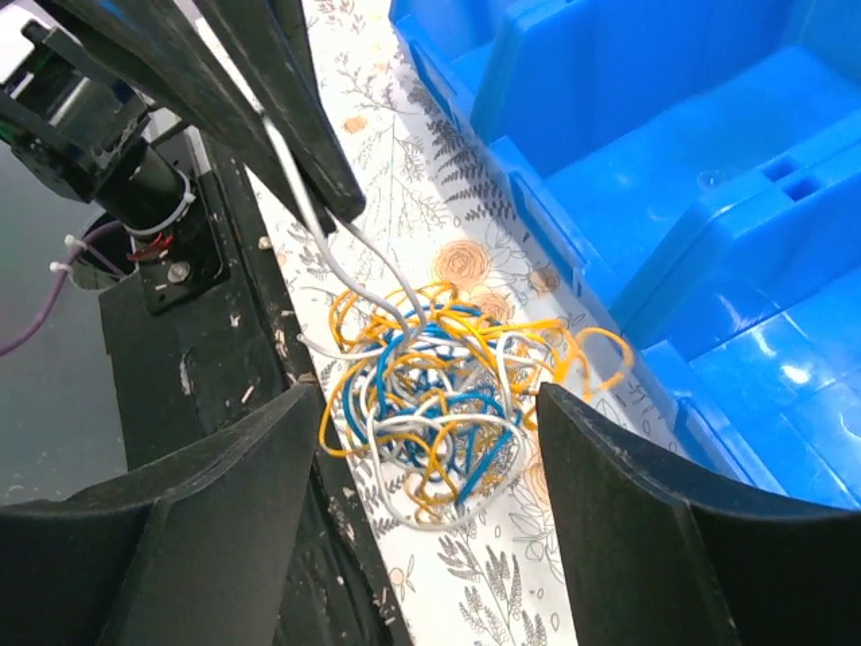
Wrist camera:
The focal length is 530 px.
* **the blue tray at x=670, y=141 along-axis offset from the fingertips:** 9 inches
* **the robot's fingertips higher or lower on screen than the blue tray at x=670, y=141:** lower
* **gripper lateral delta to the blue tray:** 6 inches to the right
